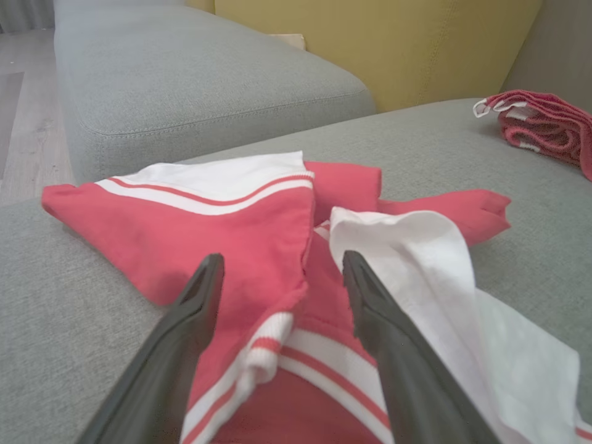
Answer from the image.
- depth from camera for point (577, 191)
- roughly 27.4 cm
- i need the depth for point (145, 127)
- roughly 41.5 cm
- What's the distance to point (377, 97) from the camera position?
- roughly 67.7 cm
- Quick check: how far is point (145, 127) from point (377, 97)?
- roughly 48.9 cm
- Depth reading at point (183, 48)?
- roughly 60.3 cm
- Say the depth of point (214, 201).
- roughly 15.0 cm
